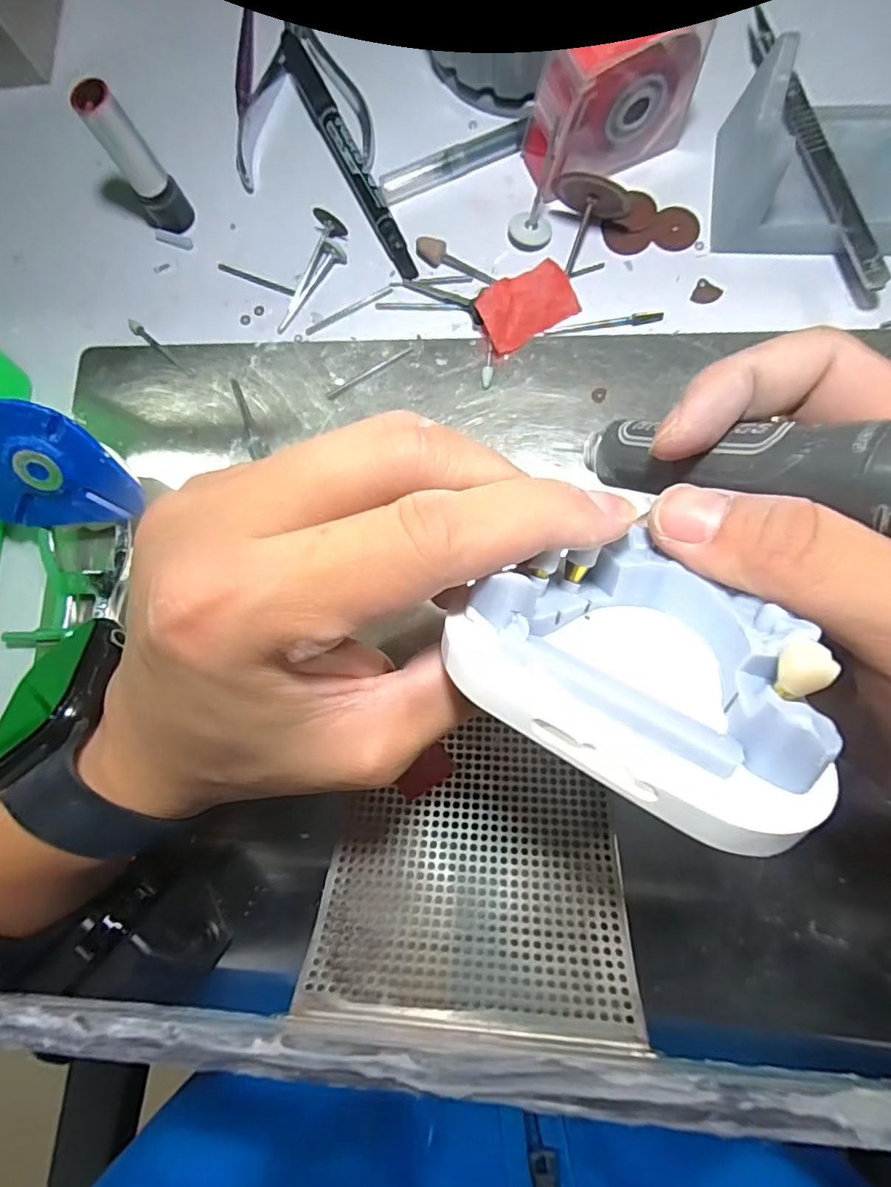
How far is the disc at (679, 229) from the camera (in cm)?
24.0
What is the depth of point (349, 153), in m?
0.250
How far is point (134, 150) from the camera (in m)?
0.228
